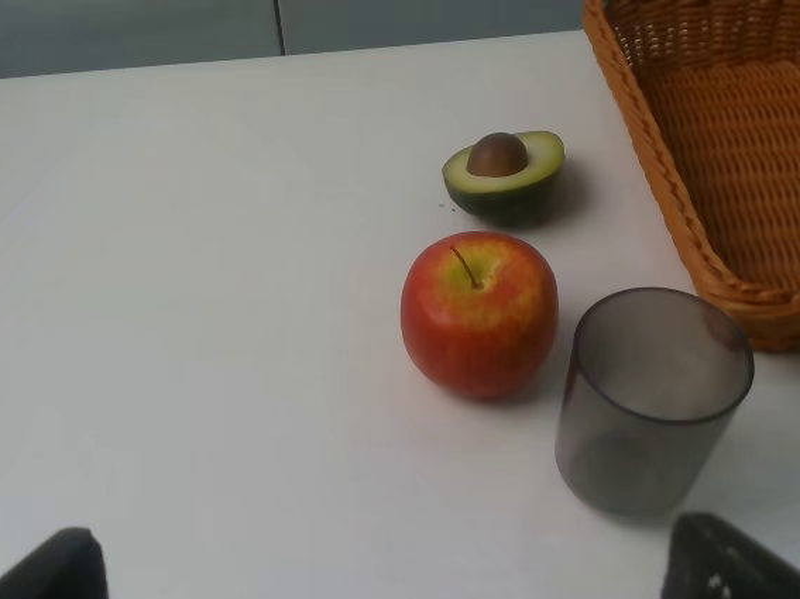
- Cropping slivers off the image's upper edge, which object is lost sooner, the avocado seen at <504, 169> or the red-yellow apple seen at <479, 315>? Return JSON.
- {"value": "the avocado"}
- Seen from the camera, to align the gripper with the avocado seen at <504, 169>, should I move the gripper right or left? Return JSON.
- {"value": "right"}
